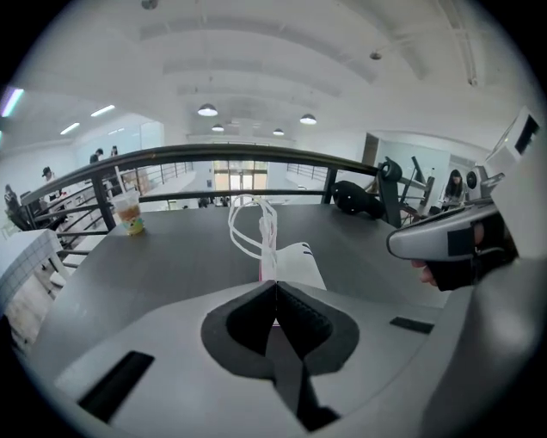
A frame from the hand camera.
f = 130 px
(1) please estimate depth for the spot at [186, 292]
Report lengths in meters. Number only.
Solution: 0.19
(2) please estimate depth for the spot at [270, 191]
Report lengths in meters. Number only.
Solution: 0.73
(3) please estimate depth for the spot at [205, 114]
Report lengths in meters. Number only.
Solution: 2.77
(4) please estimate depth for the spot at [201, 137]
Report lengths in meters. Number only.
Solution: 5.33
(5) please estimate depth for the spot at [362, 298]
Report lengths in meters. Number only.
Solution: 0.20
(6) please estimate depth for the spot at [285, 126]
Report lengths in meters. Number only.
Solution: 5.63
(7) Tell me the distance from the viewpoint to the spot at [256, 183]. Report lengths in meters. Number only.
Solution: 7.58
